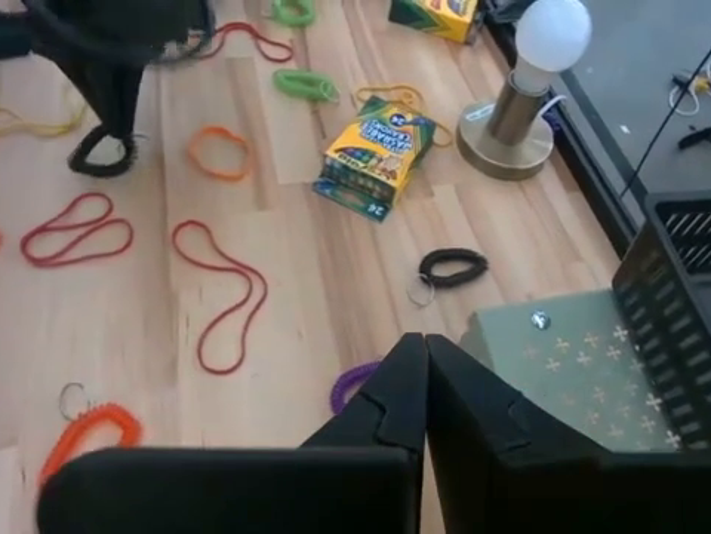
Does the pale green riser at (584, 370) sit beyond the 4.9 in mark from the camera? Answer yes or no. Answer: yes
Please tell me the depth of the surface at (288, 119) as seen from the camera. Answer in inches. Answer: 18.6 in
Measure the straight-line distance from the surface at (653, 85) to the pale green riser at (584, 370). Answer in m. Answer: 2.395 m
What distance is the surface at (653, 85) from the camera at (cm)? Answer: 206.1 cm
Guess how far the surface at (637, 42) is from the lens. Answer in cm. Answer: 223.3 cm
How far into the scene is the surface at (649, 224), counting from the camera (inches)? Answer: 7.0 in
